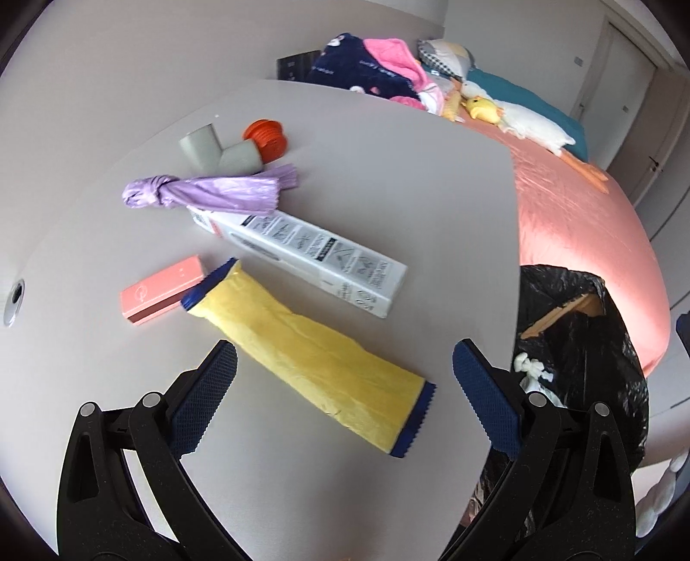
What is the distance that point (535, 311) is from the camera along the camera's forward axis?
1.257 ft

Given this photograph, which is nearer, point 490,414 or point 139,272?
point 490,414

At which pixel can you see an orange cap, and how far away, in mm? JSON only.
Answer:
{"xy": [265, 136], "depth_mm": 213}

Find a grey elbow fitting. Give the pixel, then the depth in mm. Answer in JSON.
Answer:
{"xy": [220, 151], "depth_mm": 194}

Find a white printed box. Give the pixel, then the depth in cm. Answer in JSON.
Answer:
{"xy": [311, 255], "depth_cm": 15.0}

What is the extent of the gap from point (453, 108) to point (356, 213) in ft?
4.155

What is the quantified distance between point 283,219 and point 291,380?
97mm

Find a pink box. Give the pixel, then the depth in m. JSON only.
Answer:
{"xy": [161, 296], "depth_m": 0.135}

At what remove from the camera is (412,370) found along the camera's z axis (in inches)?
5.71

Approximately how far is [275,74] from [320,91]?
17.7 centimetres

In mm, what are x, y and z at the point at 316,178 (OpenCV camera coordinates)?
(-27, -88, 231)

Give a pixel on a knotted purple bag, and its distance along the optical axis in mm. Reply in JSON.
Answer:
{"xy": [202, 192], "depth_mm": 146}

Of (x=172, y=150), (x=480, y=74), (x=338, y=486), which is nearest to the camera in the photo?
(x=338, y=486)

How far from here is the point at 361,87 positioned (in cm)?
47.2

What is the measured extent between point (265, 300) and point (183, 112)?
0.393 metres

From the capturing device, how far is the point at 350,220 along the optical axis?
0.672 ft

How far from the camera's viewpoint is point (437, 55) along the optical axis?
1187mm

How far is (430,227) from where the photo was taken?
0.210 m

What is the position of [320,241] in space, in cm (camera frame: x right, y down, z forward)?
(-1.5, -1.9, 15.6)

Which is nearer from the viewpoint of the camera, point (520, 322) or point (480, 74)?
point (520, 322)

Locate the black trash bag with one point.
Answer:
(578, 358)

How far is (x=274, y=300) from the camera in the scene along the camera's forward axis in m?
0.136

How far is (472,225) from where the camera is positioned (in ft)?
0.720
